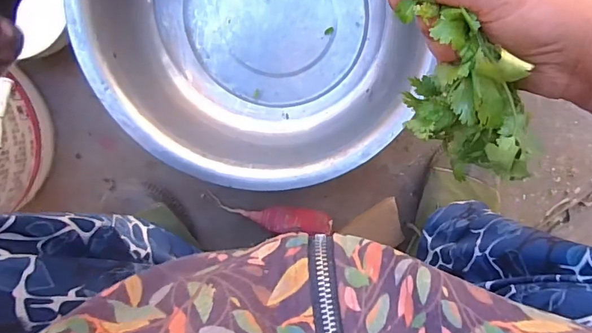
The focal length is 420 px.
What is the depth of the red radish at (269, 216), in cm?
51.1
